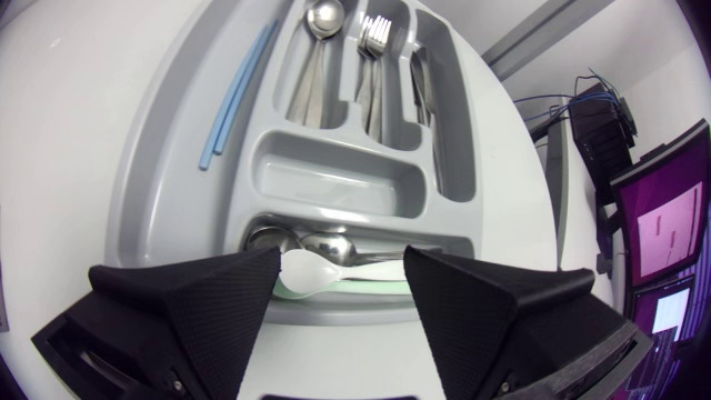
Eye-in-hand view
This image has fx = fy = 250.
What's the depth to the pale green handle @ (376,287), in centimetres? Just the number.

18.1

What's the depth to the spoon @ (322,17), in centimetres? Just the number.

24.0

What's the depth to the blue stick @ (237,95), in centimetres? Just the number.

19.2

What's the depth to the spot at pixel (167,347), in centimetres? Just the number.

4.0

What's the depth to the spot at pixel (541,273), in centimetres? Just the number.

5.5

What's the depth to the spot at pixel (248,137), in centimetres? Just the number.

14.5

